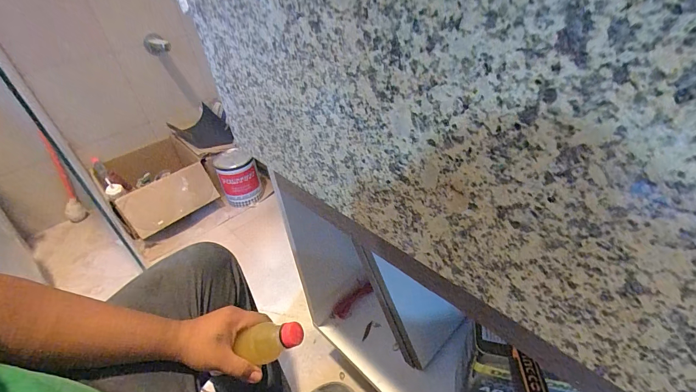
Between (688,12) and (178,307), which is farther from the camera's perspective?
(178,307)

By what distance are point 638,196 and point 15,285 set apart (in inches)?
21.77

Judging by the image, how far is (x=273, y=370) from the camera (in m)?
0.690

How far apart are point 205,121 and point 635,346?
5.828 ft

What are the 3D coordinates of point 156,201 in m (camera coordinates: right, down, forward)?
(-0.773, 0.021, 1.334)

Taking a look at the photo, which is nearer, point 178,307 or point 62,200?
point 178,307

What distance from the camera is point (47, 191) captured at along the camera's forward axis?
136.9 centimetres

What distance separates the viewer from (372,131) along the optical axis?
24.2cm

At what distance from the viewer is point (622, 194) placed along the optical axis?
142mm

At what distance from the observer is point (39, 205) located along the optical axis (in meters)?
1.389

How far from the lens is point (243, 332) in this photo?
45.3 cm

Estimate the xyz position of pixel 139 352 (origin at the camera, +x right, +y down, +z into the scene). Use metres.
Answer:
(-0.262, 0.197, 0.416)

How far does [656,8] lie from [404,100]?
11.8 cm

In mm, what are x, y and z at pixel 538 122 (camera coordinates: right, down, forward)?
(89, -34, 153)

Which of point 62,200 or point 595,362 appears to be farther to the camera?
point 62,200

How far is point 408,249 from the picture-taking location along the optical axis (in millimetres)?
284

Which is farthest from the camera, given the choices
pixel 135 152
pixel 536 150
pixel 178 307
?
pixel 135 152

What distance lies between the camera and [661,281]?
149 mm

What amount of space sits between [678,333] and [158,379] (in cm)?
51.2

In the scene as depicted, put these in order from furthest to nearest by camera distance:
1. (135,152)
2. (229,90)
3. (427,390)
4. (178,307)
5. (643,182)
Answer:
(135,152)
(427,390)
(178,307)
(229,90)
(643,182)

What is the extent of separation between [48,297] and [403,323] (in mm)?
554

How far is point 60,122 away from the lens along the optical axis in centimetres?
159.6
